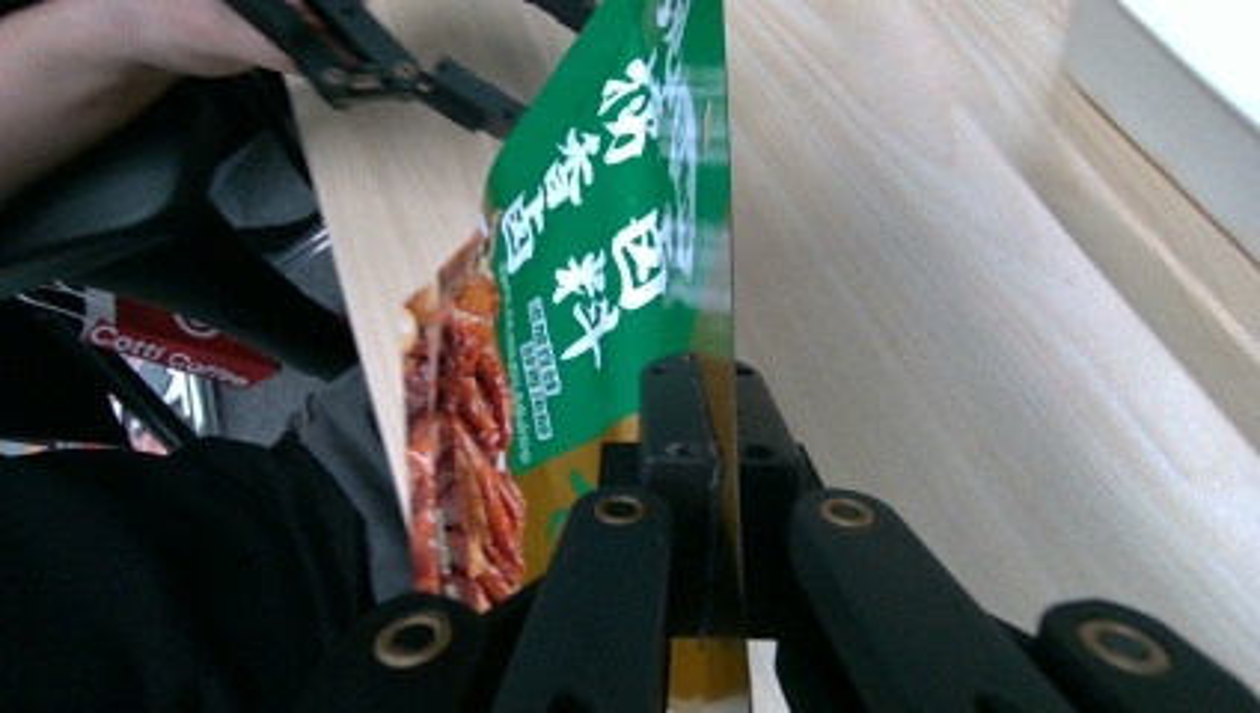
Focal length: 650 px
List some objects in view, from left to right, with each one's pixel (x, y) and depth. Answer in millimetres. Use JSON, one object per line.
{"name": "red paper bag", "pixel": [129, 328], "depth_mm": 1022}
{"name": "black chair", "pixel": [135, 215], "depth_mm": 304}

